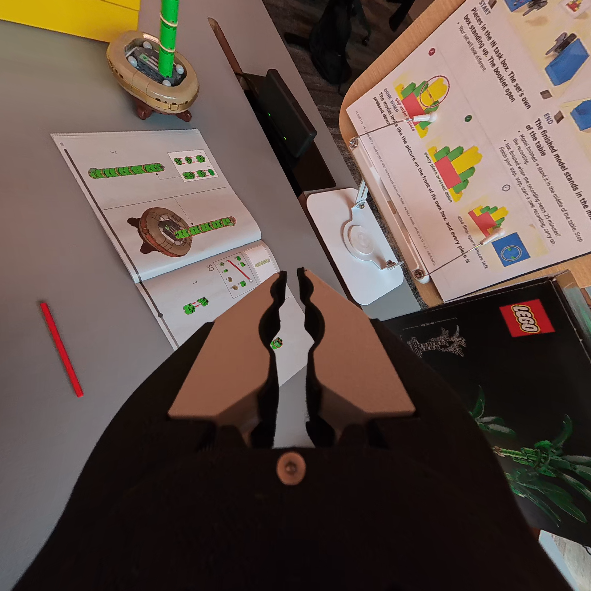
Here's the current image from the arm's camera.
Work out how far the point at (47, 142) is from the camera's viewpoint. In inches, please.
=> 10.9 in
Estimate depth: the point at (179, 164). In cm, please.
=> 34.7 cm
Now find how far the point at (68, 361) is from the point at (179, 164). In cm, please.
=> 27.5 cm
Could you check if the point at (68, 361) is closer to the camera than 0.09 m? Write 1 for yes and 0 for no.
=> 0
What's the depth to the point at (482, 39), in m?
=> 0.253 m
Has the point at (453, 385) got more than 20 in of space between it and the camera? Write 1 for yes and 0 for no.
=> 0
